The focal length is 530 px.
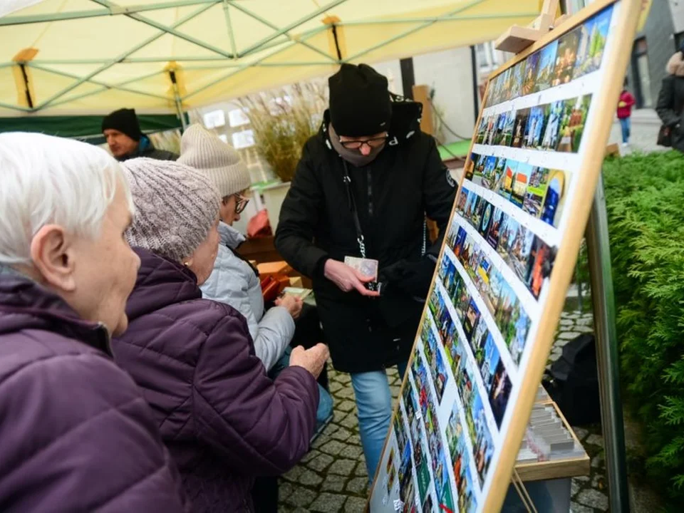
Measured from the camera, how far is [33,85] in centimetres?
412

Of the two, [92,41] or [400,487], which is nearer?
[400,487]

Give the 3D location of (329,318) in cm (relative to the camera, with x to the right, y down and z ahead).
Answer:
(-6, 28, 236)

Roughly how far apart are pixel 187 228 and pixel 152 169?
0.56 feet

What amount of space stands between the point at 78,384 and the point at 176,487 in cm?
19

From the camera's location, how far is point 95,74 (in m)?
4.14

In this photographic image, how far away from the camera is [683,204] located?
262cm

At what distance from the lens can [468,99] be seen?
10.3m

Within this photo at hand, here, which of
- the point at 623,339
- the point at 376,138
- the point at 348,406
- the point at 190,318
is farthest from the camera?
the point at 348,406

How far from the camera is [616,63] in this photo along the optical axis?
70 centimetres

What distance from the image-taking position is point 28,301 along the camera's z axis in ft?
2.16

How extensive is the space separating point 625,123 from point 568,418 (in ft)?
38.4

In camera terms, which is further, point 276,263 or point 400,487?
point 276,263

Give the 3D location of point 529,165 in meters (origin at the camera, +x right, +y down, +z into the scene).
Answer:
(0.33, -0.16, 0.95)

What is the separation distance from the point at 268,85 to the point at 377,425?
3.87 metres

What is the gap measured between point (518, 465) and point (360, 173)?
1.29 m

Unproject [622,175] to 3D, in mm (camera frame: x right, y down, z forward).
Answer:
(2082, -601, 3975)

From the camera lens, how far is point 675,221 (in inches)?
97.3

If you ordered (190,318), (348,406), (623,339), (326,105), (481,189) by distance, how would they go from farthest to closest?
1. (326,105)
2. (348,406)
3. (623,339)
4. (481,189)
5. (190,318)

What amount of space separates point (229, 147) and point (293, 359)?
1.54 metres

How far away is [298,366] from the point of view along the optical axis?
1.42 meters

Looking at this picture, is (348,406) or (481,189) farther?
(348,406)

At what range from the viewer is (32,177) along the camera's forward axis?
2.38 feet
